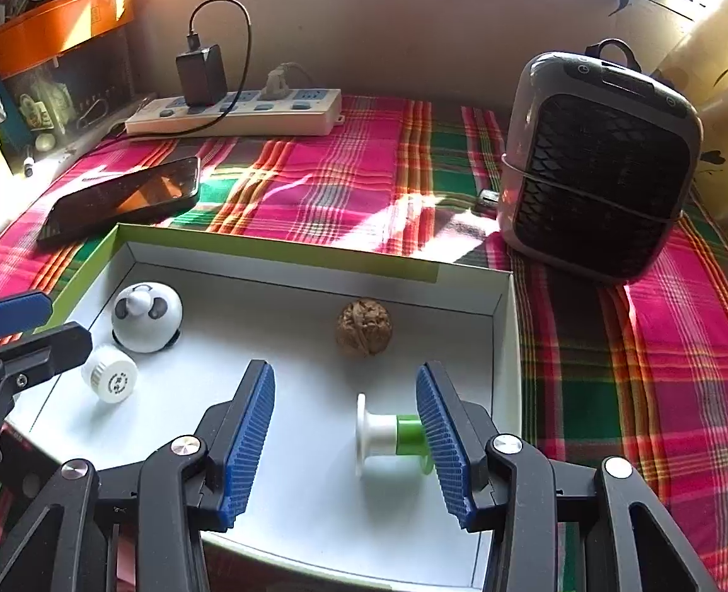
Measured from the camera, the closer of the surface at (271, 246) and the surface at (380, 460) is the surface at (380, 460).
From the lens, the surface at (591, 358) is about 7.6 in away.
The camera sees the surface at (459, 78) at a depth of 16.4 in.
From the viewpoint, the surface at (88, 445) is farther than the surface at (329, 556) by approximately 0.8 in.
